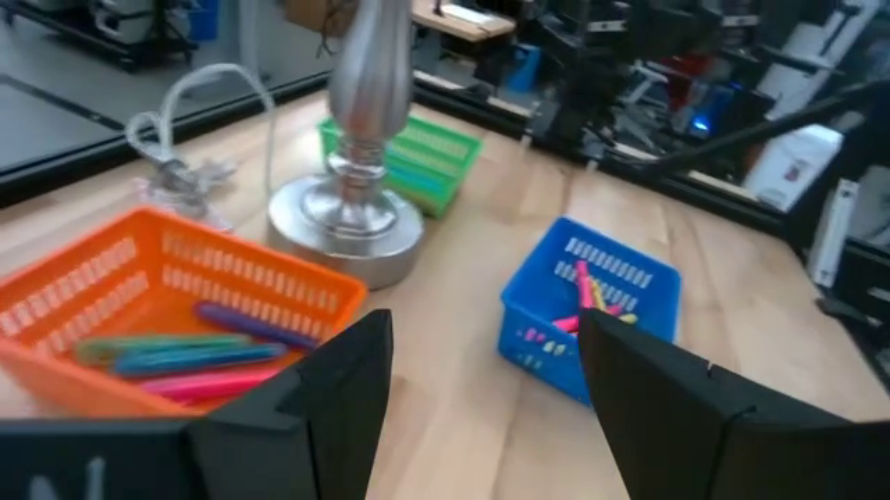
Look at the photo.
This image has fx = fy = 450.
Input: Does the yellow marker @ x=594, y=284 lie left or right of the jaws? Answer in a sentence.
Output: Relative to the end effector, the yellow marker @ x=594, y=284 falls on the right.
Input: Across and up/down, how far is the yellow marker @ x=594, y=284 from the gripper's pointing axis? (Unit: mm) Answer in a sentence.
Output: In the gripper's frame, pointing the fingers straight at the yellow marker @ x=594, y=284 calls for a shift of 118 millimetres to the right and 105 millimetres down.
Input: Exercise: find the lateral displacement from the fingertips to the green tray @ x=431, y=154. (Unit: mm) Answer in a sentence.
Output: The lateral offset of the green tray @ x=431, y=154 from the gripper fingertips is 31 millimetres to the left.
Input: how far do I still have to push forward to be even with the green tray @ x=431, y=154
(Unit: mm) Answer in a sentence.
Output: Along the tool axis, the green tray @ x=431, y=154 sits beyond the tool tip by 436 millimetres.
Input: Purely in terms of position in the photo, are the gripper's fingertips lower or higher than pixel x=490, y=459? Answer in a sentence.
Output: The gripper's fingertips are higher in the photo.
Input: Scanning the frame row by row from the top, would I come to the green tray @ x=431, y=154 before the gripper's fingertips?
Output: Yes.
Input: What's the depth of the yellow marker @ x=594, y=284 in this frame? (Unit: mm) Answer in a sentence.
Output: The yellow marker @ x=594, y=284 sits 398 millimetres from the camera.
